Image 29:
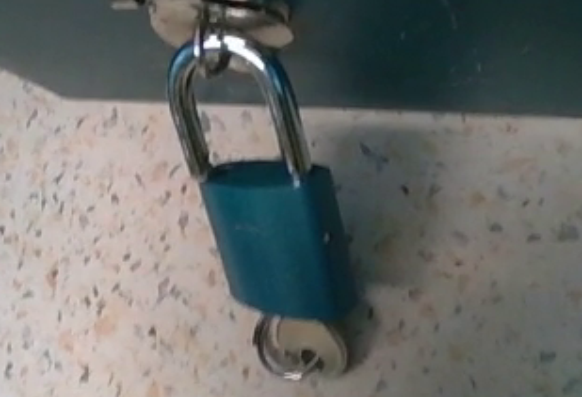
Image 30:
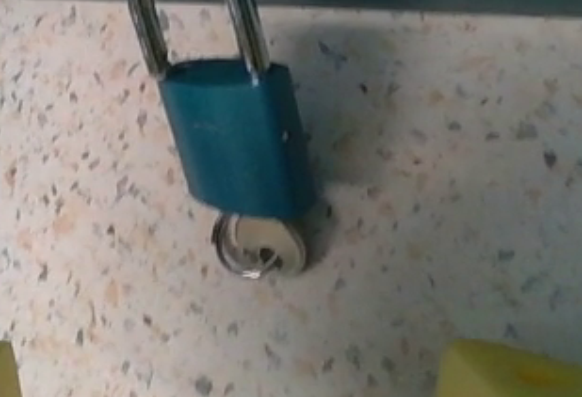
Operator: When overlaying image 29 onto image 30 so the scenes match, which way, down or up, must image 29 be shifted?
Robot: up
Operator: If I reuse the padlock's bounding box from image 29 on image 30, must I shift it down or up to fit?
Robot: up
